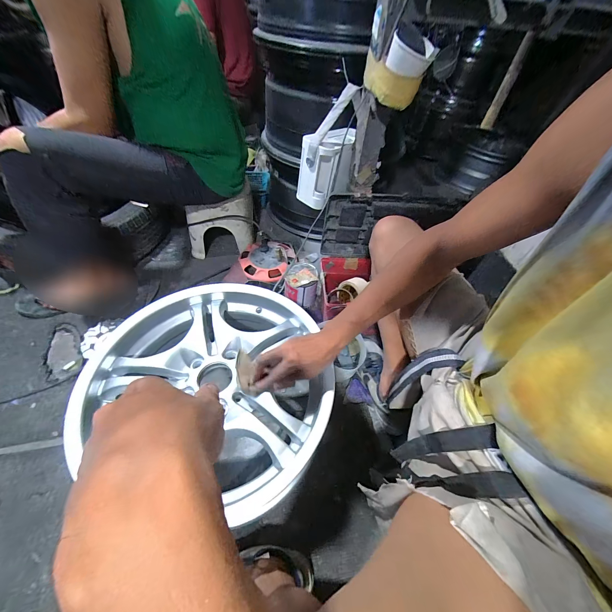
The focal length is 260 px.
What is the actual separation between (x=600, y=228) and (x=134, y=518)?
31.6cm

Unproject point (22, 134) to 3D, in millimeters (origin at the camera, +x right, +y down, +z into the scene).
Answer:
(-513, -310, 468)

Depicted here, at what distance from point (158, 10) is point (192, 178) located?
11.70 inches

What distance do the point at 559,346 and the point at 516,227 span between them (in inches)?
5.27

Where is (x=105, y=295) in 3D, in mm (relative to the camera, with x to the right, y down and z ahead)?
(-624, -32, 806)

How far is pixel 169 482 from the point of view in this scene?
3.74 inches

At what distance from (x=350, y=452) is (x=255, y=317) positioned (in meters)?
0.385

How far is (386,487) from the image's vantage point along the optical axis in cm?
36.6

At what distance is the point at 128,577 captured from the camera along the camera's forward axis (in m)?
0.082

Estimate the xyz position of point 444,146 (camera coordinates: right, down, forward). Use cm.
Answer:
(65.9, -76.1, 123.2)

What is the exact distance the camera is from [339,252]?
821 mm

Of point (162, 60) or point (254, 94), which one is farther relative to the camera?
point (254, 94)

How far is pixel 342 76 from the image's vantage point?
65.7cm

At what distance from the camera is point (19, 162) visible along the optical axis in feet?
1.562

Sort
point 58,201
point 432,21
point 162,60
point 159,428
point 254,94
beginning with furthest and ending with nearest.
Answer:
point 254,94 > point 162,60 > point 58,201 > point 432,21 > point 159,428

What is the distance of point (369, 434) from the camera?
0.616 meters

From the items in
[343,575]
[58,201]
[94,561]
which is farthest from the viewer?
[58,201]

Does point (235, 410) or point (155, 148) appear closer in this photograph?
point (235, 410)

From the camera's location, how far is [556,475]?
0.697ft

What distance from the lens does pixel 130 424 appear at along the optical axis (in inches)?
4.74

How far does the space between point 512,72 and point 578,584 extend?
0.916 meters

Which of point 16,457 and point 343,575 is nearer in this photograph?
point 343,575

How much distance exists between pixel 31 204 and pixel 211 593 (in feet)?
2.546
